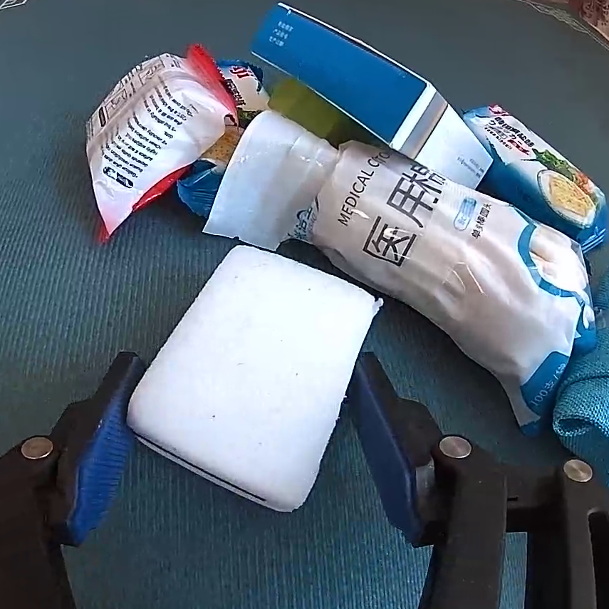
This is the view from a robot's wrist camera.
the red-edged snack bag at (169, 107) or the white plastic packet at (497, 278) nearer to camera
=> white plastic packet
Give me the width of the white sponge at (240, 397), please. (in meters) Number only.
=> 0.043
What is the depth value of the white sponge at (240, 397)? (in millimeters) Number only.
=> 94
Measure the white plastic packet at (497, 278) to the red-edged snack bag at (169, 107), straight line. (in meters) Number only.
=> 0.111
